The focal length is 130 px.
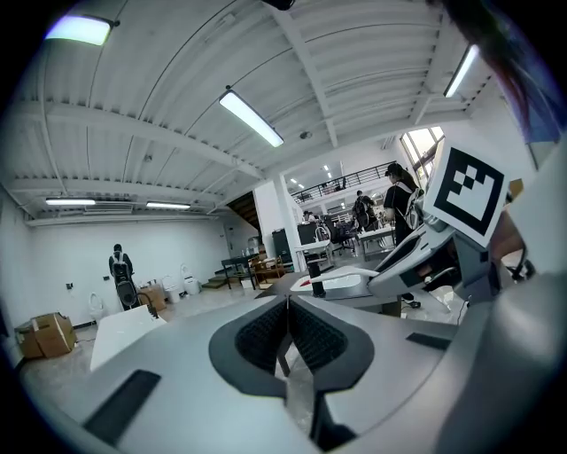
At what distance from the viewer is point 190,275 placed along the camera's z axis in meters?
3.800

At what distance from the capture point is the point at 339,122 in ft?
6.572

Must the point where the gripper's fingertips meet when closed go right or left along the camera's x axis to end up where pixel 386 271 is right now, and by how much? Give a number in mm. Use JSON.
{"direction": "right", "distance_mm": 115}

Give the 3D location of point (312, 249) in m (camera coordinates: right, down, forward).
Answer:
(0.541, 0.420, 2.743)

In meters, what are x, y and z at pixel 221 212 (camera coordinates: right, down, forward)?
(-2.600, -0.691, 5.093)

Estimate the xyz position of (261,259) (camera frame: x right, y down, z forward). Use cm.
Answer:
(-68.3, 83.7, 365.8)

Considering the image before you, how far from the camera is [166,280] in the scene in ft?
9.892

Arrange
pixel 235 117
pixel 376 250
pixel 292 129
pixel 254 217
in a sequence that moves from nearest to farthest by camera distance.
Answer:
1. pixel 235 117
2. pixel 292 129
3. pixel 376 250
4. pixel 254 217

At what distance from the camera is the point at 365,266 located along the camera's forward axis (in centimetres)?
86.5

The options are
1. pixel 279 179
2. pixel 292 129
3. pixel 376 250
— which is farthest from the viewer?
pixel 279 179

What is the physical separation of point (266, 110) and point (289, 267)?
3310 millimetres

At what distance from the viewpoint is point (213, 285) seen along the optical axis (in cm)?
384.9

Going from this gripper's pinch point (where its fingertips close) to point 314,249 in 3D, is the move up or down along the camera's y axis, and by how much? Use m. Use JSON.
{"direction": "down", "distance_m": 0.366}

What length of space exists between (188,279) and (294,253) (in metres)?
3.559

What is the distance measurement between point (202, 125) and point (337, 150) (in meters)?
2.588

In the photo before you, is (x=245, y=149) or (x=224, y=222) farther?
(x=224, y=222)

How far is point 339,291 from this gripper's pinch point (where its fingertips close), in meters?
0.648

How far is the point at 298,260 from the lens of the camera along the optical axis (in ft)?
9.405

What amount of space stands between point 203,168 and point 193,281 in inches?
133.42

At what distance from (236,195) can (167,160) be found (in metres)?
2.093

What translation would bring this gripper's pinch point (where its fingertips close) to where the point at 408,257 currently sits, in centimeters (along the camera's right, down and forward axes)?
(12.7, -2.2, 0.6)

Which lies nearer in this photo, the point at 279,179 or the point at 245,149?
the point at 245,149

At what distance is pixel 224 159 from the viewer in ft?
7.315

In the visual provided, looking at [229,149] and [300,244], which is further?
[300,244]

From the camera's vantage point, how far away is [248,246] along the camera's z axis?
16.530 ft

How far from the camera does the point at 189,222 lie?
4.260m

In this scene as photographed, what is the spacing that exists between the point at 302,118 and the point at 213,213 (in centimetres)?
452.1
